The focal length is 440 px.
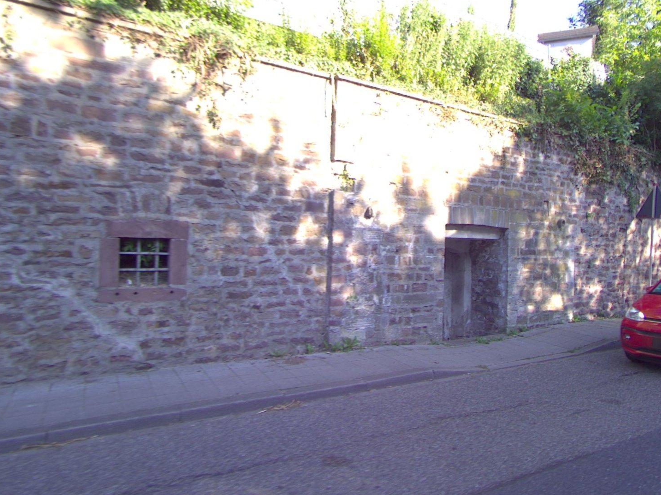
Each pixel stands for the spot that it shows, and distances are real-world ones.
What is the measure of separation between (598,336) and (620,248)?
3.76 m

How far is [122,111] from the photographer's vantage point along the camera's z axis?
5144mm

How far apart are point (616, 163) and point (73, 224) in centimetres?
1059

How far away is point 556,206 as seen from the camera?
8.88m

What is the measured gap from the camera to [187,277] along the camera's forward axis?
5.53 m

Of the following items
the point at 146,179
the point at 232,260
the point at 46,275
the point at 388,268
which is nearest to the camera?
the point at 46,275

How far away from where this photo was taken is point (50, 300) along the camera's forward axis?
15.9 feet

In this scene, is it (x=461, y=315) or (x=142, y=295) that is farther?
(x=461, y=315)

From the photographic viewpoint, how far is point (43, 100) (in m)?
4.75

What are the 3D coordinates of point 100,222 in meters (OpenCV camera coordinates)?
(-2.51, -0.27, 5.03)

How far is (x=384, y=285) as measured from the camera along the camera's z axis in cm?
680

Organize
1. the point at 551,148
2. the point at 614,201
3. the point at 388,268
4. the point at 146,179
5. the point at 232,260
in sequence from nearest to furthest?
the point at 146,179
the point at 232,260
the point at 388,268
the point at 551,148
the point at 614,201

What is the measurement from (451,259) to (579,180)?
3258 millimetres

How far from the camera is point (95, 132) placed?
5.02m

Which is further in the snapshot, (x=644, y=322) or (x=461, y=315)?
(x=461, y=315)

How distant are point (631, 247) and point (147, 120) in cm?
1079

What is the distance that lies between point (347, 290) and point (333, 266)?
0.45 m

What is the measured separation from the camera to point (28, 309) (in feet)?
15.8

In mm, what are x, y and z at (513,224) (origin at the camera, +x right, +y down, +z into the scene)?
(3485, -415, 8250)

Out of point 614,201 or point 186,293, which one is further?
point 614,201

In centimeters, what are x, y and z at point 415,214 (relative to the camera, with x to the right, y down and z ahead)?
(138, -51, 714)

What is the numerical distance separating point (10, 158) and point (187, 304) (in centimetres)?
229

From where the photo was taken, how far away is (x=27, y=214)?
4.72m
